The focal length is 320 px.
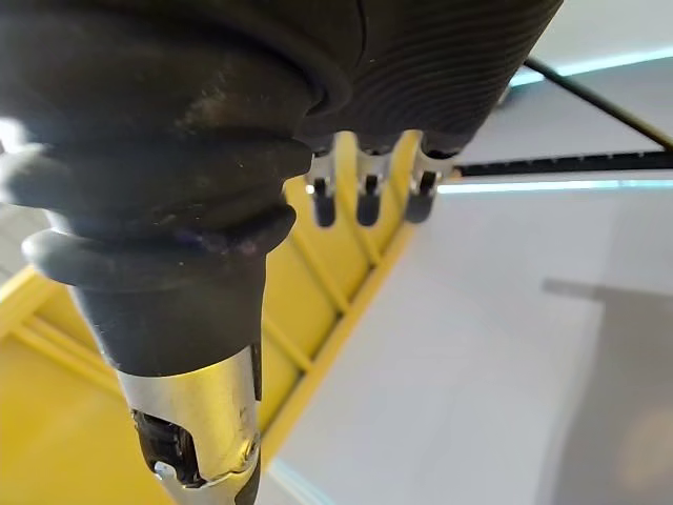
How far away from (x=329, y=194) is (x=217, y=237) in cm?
11.2

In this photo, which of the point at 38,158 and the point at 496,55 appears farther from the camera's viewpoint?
the point at 496,55

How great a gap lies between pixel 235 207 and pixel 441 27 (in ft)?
0.192

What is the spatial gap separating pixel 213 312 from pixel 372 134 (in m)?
0.076

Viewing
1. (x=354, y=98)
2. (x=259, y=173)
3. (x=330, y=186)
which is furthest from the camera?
(x=330, y=186)

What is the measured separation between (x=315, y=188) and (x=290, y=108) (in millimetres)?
100

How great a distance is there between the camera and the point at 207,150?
5.7 centimetres

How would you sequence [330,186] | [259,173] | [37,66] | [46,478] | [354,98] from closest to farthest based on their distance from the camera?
[37,66] < [259,173] < [354,98] < [330,186] < [46,478]

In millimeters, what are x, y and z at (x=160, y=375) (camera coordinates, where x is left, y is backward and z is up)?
(41, -79, -27)

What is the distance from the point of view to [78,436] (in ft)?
0.831

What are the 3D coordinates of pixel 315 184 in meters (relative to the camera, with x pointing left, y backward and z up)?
(0.006, -0.161, 0.041)

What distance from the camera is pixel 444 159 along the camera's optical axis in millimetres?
137

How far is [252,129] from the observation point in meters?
0.061

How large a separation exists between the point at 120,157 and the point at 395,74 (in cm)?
6.4

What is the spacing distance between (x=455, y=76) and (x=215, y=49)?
0.195 ft

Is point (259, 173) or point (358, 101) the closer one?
point (259, 173)

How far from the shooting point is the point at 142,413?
0.085 metres

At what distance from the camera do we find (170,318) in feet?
0.236

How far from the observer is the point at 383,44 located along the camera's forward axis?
0.227 ft

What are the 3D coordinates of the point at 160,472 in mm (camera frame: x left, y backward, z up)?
(46, -88, -57)

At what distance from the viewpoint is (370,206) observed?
0.612ft

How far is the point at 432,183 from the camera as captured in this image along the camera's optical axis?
0.522 ft

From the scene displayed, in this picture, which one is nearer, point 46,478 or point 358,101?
point 358,101
